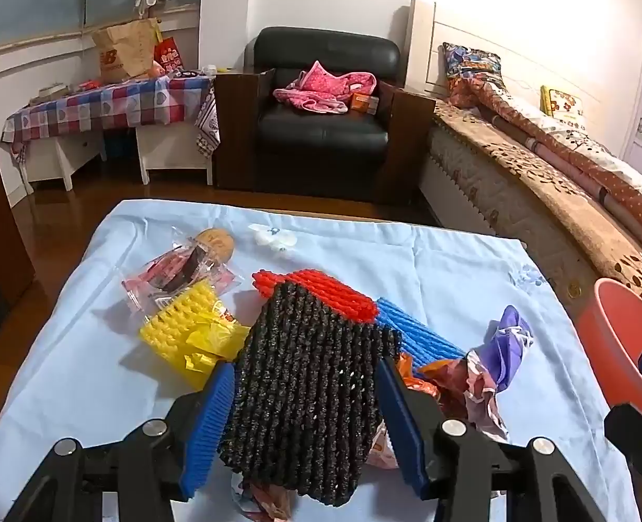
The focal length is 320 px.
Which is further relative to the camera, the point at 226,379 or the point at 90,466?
the point at 226,379

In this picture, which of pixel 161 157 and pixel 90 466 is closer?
pixel 90 466

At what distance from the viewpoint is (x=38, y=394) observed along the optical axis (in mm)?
147

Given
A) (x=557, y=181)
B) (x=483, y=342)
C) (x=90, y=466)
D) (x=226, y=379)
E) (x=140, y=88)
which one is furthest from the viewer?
(x=140, y=88)

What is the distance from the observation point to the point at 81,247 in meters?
1.029

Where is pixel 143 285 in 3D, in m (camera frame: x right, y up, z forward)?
(-0.129, -0.017, 0.209)

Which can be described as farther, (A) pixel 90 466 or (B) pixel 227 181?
(B) pixel 227 181

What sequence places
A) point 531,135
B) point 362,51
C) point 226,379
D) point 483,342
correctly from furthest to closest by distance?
point 362,51, point 531,135, point 483,342, point 226,379

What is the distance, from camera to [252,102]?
3.849 ft

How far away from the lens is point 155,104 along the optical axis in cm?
114.5

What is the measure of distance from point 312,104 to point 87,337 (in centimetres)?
135.5

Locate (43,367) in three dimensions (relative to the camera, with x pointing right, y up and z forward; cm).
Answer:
(-20.8, -7.6, 16.4)

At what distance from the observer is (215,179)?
4.744 feet

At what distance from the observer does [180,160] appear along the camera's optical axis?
138.4 cm

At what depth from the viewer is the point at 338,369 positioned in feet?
0.496

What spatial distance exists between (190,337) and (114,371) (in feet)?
0.254

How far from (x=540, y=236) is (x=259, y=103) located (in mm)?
1115

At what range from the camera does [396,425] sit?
3.34 inches

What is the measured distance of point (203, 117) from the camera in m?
1.195

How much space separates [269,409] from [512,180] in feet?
2.878

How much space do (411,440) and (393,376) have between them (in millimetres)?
30

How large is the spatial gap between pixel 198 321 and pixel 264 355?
5.8cm

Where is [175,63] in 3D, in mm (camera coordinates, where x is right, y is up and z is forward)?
(-877, 1254, 1585)
